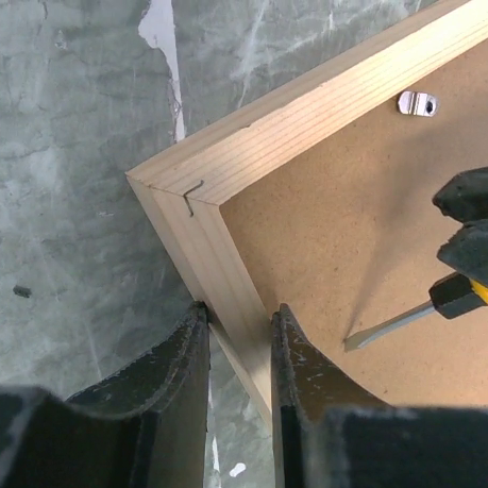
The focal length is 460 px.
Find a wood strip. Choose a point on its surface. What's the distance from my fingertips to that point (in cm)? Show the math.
Where the fingertips would meet: pixel (244, 312), depth ≈ 14.9 cm
Wood strip: pixel (266, 133), depth ≈ 12.7 cm
Ahead = object depth − fingertip depth = 12.7 − 14.9 = -2.2 cm
Right of the fingertips ≈ 0.7 cm
Down from the fingertips ≈ -5.2 cm
Distance = √(ahead² + right² + down²) = √((-2.2)² + 0.7² + (-5.2)²) = 5.7 cm
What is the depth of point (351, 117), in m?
0.140
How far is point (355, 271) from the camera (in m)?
0.177
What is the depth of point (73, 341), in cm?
13.4
